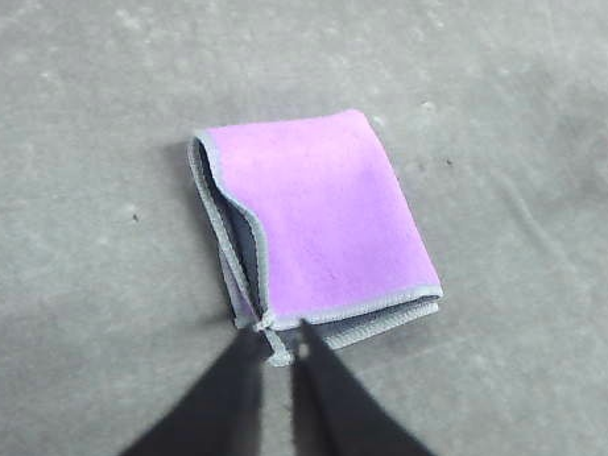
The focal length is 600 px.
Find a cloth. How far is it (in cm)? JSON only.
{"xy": [321, 245], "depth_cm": 32.6}
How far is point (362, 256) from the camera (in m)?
0.33
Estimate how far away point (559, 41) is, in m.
0.53
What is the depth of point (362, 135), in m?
0.36
